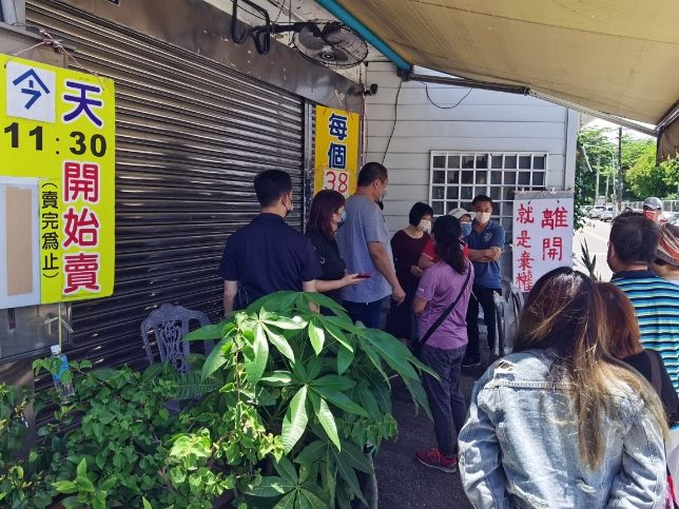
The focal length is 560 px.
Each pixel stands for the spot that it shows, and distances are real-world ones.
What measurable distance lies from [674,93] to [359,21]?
2.84m

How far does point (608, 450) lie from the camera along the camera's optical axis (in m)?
1.50

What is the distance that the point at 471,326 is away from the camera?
5.76 m

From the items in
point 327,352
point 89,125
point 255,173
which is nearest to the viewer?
point 327,352

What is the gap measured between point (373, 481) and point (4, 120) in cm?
217

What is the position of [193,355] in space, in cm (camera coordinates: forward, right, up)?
(214, -55, -38)

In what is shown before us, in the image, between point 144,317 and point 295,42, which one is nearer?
point 144,317

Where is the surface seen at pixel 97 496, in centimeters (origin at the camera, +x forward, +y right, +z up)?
(156, -67, -67)

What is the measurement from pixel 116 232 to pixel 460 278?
2147 mm

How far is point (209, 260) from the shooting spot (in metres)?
4.41

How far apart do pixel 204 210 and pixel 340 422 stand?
2729mm

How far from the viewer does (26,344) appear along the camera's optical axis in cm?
259

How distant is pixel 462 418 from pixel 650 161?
42572 millimetres

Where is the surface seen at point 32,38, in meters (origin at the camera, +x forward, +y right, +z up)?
(2.50, -1.36, 0.95)

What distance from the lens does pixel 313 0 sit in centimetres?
540

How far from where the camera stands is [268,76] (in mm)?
4996

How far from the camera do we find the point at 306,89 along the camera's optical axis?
5689 mm

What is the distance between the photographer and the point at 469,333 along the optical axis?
19.0 feet

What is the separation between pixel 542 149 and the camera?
6.95 metres

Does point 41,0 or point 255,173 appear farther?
point 255,173

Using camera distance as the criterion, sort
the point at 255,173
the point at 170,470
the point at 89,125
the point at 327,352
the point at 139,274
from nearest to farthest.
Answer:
1. the point at 170,470
2. the point at 327,352
3. the point at 89,125
4. the point at 139,274
5. the point at 255,173

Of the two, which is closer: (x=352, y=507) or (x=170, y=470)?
(x=170, y=470)

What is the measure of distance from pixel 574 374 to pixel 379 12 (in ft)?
12.7
